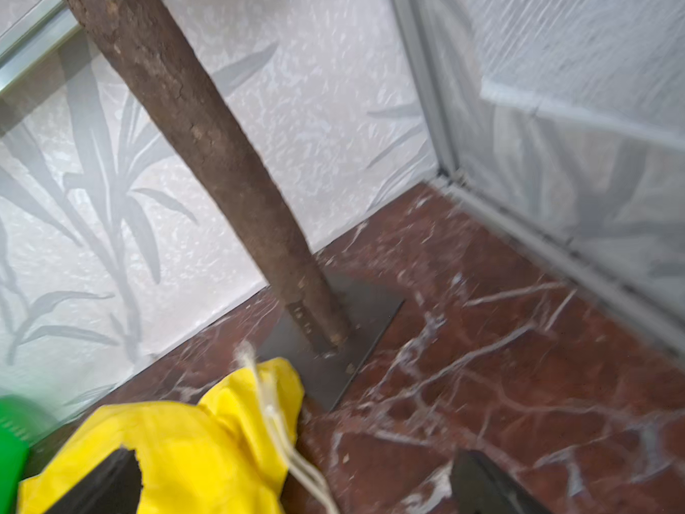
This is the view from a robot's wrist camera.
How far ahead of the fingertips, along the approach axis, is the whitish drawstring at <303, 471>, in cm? 14.4 cm
